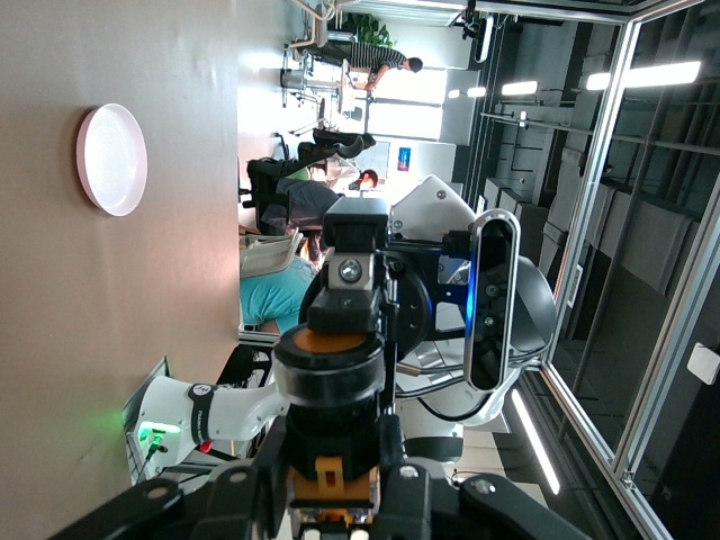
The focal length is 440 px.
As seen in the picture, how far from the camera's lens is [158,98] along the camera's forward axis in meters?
0.885

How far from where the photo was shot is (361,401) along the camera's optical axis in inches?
5.67

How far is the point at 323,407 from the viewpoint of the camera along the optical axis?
0.451ft

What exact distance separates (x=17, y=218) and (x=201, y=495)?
0.603m

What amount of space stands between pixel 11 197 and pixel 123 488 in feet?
2.064

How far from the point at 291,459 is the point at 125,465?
92.4 centimetres

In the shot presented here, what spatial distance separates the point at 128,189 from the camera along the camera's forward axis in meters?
0.780

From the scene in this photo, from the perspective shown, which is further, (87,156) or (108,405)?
(108,405)

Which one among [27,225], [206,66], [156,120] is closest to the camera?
[27,225]

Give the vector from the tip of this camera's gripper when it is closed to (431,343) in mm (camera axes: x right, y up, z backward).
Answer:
(63, 9, -173)

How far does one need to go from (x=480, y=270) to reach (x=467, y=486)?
5.73 inches

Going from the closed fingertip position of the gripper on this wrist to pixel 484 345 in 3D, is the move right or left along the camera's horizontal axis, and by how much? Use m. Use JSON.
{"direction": "right", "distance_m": 0.077}

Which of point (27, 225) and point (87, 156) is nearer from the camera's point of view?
point (27, 225)

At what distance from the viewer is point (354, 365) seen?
0.139m

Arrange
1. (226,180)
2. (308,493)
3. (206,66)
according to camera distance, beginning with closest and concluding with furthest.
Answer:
(308,493) → (206,66) → (226,180)

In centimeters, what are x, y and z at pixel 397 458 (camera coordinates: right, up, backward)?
(1.0, -5.4, -12.8)

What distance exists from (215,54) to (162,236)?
1.849 ft

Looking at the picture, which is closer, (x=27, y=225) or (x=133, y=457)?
(x=27, y=225)

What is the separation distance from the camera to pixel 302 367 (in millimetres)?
137

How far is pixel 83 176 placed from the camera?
658 millimetres

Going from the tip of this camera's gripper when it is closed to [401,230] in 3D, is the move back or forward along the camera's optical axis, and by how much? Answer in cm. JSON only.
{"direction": "forward", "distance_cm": 19.3}

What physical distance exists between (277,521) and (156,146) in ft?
3.052

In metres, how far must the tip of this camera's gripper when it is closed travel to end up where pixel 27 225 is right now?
0.605

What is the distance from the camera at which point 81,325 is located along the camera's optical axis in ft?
2.297

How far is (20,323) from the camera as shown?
0.572 meters

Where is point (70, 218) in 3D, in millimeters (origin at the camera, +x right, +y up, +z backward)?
(-441, 84, -650)

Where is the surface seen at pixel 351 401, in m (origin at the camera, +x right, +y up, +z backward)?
(-0.004, -0.040, -0.139)
